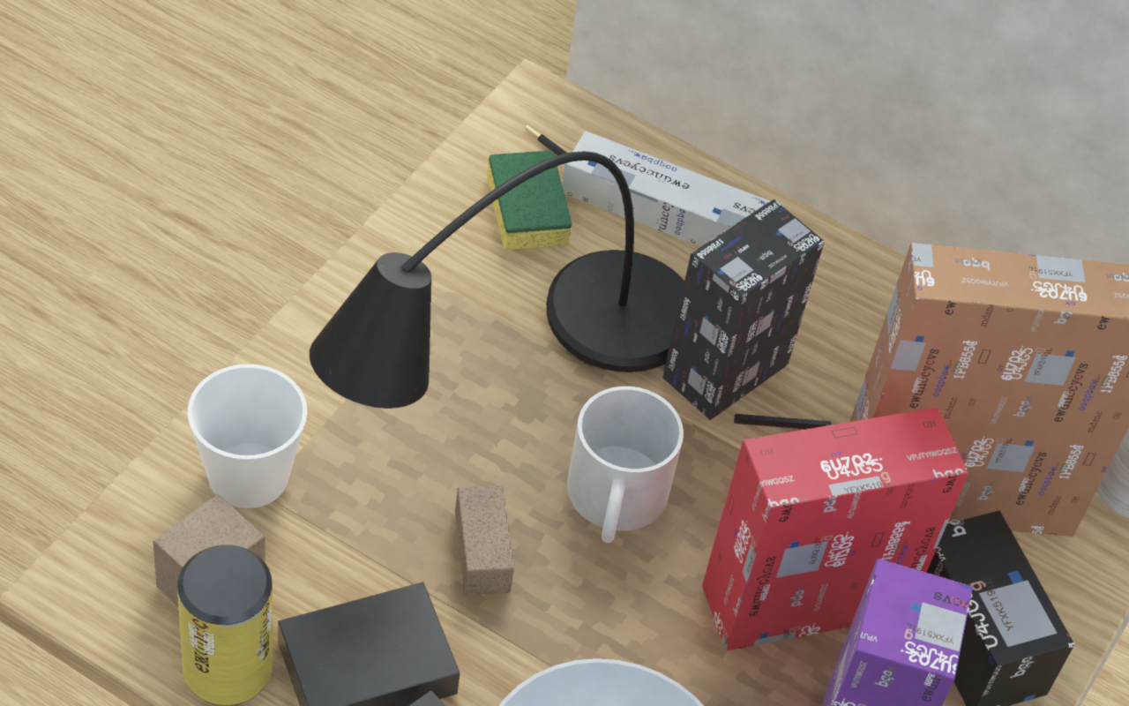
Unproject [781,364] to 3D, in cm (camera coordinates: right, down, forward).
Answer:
(18.3, 0.9, 186.3)

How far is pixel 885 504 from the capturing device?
62.24 inches

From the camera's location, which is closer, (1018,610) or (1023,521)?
(1018,610)

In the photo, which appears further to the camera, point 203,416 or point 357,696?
point 203,416

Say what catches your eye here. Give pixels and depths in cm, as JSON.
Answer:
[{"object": "mug", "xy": [628, 443], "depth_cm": 179.4}]

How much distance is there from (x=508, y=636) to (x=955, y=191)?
660mm

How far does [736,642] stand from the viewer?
5.533ft

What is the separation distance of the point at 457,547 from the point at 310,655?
16.5cm

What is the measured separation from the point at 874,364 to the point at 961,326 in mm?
117

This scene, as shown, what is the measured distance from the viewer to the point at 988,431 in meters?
1.69

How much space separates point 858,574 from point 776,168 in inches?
24.18

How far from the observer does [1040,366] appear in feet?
5.33

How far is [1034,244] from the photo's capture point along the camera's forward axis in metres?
2.04

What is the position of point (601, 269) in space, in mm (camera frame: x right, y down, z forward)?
(32, -72, 1898)

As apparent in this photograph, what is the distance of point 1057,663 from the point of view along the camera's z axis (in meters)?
1.66

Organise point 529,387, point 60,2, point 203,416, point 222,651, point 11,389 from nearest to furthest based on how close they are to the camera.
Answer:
point 222,651
point 203,416
point 529,387
point 11,389
point 60,2

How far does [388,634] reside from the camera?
163.5 centimetres

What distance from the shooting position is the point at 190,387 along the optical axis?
296.2 centimetres
